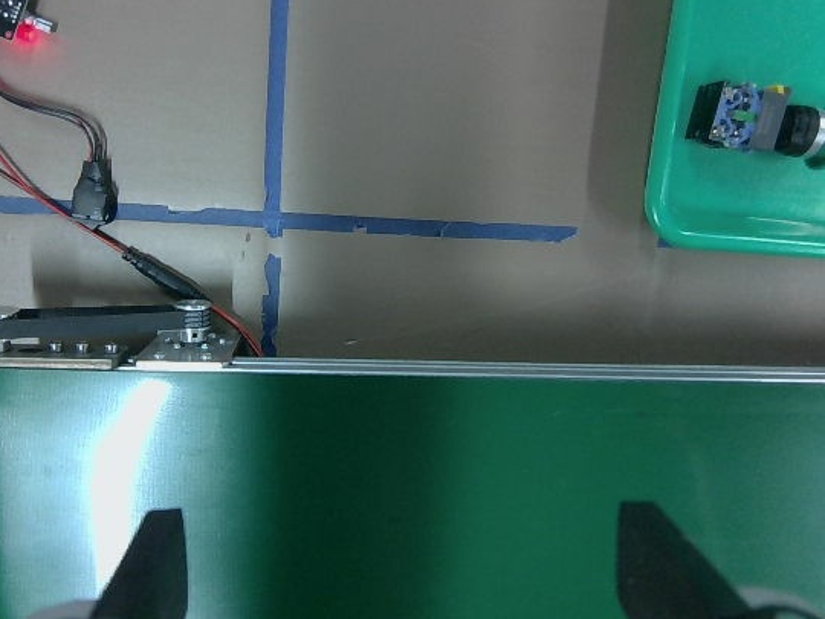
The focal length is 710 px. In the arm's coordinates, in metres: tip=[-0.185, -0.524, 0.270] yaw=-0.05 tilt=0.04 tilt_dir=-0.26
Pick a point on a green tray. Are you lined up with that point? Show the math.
Green tray: at (749, 5)
Where the gripper would land: (345, 305)
Gap right in the image ≈ 0.242 m
Gap up in the image ≈ 0.175 m
Image right, in the arm's axes = (cos(yaw), sin(yaw)) = (cos(-0.05), sin(-0.05)) = (0.999, -0.050)
Image up, in the arm's axes = (-sin(yaw), cos(yaw)) = (0.050, 0.999)
Move = gap right · image right + gap up · image up = 0.242 · (0.999, -0.050) + 0.175 · (0.050, 0.999) = (0.251, 0.163) m
New position = tip + move = (-0.185, -0.524) + (0.251, 0.163) = (0.066, -0.361) m
Length of the move = √(0.251² + 0.163²) = 0.299 m
Lined up (within 0.02 m)? 0.299 ≥ 0.02, so no
